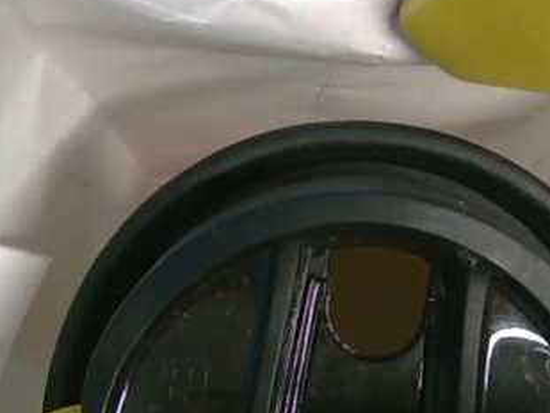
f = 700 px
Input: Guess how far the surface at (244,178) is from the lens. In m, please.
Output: About 0.093 m.
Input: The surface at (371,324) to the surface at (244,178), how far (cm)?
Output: About 2.6 cm.
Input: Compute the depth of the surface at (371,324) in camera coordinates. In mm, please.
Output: About 84 mm.
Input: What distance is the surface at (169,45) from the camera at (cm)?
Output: About 10.3 cm.
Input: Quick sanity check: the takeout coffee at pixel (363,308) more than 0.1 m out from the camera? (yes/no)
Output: No.
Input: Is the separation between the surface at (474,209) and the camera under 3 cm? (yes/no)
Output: No.
